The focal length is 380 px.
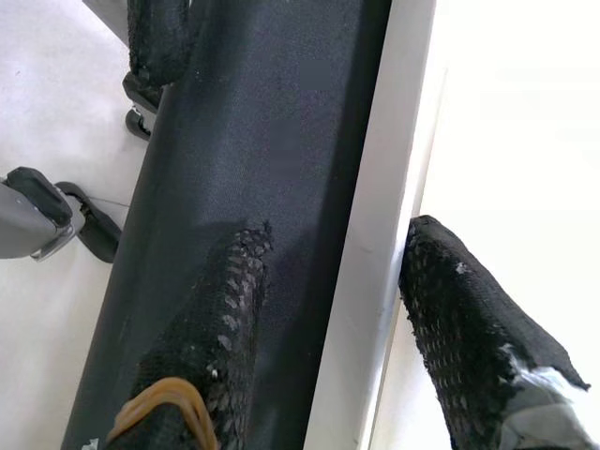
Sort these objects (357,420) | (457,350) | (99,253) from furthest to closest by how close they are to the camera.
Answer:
(99,253), (357,420), (457,350)

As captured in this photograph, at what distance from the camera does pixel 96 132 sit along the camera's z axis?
69.1 centimetres

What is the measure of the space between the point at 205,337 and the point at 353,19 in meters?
0.118

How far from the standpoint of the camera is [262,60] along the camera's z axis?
12.8 centimetres

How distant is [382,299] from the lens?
0.095 meters

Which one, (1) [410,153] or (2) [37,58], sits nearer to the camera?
(1) [410,153]

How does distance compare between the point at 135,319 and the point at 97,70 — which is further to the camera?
the point at 97,70

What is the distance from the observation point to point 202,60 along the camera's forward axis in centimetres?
12.5

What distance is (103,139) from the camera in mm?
692

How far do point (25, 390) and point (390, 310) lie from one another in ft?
2.504

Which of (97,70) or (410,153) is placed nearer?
(410,153)

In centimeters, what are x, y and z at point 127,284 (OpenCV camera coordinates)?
(-5.3, 2.0, 12.1)

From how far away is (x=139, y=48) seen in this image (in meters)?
0.101

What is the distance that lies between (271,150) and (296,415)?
8.1cm

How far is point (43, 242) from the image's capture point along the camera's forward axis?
470 millimetres

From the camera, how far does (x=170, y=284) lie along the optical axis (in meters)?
0.119

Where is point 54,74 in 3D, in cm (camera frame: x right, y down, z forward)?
(-42.9, -26.2, 68.6)

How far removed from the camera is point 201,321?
64 mm

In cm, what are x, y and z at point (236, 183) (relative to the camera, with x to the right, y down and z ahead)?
(-1.9, -1.2, 12.3)

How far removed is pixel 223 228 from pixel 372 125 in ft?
0.190

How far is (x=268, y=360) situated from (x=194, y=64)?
9.6cm

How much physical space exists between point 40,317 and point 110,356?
0.653 m

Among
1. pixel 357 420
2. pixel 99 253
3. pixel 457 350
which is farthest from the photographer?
pixel 99 253
